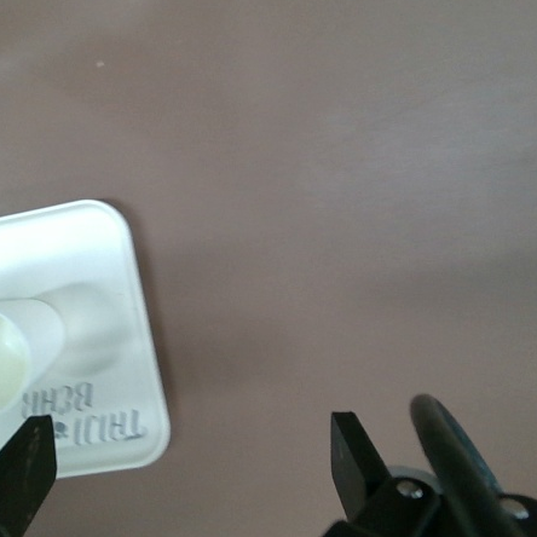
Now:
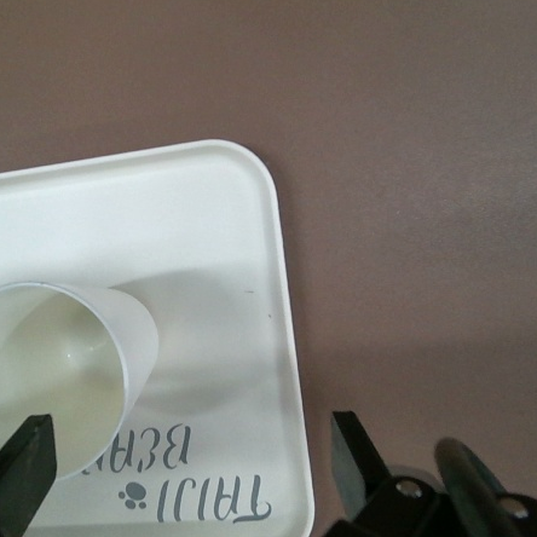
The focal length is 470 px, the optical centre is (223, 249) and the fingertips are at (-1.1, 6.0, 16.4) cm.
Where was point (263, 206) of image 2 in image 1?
[122, 240]
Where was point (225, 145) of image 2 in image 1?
[93, 203]
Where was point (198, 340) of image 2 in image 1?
[90, 327]
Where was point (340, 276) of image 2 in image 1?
[177, 280]
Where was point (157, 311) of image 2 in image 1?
[61, 311]
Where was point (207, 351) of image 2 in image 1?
[96, 334]
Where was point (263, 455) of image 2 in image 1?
[136, 397]
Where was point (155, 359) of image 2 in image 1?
[62, 342]
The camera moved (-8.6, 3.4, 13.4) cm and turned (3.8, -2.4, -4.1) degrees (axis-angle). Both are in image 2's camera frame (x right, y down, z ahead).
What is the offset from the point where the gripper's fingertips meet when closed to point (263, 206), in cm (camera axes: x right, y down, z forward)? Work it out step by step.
In image 1: (122, 240)
Lens distortion: small
Corrected for the turn = (122, 240) rotated by (-3.8, 2.4, 4.1) degrees = (142, 265)
Disparity in x = 142 - 263 = -121 px
Pixels from centre = 142 - 223 = -81 px
Depth = (focal length * move right - pixels from centre * move ahead) / disparity = (470 * (-8.6) - (-81) * 13.4) / (-121) = (-4042 - (-1085.4)) / (-121) = -2956.6 / (-121) = 24.4 cm
Right of the camera = (x - centre x) * depth / focal length = (263 - 223) * 24.4 / 470 = 2.1 cm
Down from the camera = (y - centre y) * depth / focal length = (206 - 249) * 24.4 / 470 = -2.2 cm
Offset = (right, down, depth) - fingertips = (2.1, -2.2, 24.4) - (-1.1, 6.0, 16.4) = (3.2, -8.2, 8.0) cm
Between the fingers? no
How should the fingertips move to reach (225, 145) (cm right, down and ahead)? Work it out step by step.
In image 1: (93, 203)
Lens distortion: small
Corrected for the turn = (93, 203) rotated by (-3.8, 2.4, 4.1) degrees = (117, 226)
Disparity in x = 117 - 225 = -108 px
Pixels from centre = 117 - 223 = -106 px
Depth = (focal length * move right - pixels from centre * move ahead) / disparity = (470 * (-8.6) - (-106) * 13.4) / (-108) = (-4042 - (-1420.4)) / (-108) = -2621.6 / (-108) = 24.3 cm
Right of the camera = (x - centre x) * depth / focal length = (225 - 223) * 24.3 / 470 = 0.1 cm
Down from the camera = (y - centre y) * depth / focal length = (145 - 249) * 24.3 / 470 = -5.4 cm
Offset = (right, down, depth) - fingertips = (0.1, -5.4, 24.3) - (-1.1, 6.0, 16.4) = (1.2, -11.4, 7.9) cm
Between the fingers? no
